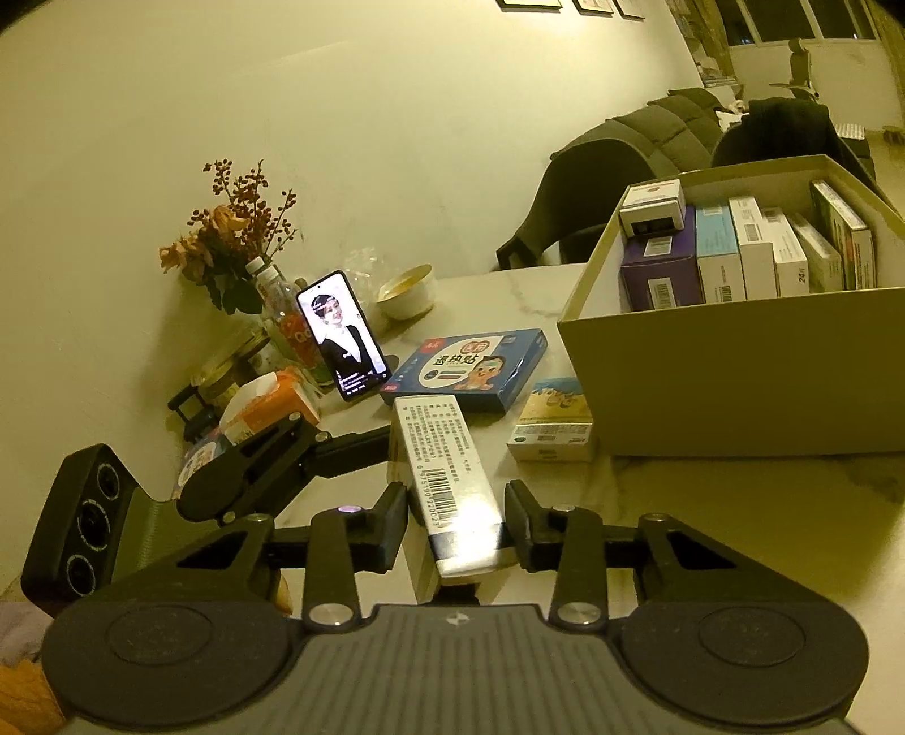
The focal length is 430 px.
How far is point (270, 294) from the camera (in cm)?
56.1
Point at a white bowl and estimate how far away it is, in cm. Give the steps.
Location: (406, 297)
Opposite edges: (379, 307), (435, 283)
Apparent span = sqrt((435 - 379)**2 + (307 - 283)**2) = 61 px
Actual span ~ 9.8 cm
Distance = focal length * actual span / apparent span = 430 * 9.8 / 61 = 69.1 cm
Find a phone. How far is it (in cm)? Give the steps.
Location: (344, 338)
Opposite edges: (316, 281), (370, 390)
Apparent span = sqrt((370 - 316)**2 + (390 - 281)**2) = 122 px
Actual span ~ 16.3 cm
Distance = focal length * actual span / apparent span = 430 * 16.3 / 122 = 57.5 cm
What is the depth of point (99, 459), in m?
0.134
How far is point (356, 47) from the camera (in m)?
0.789
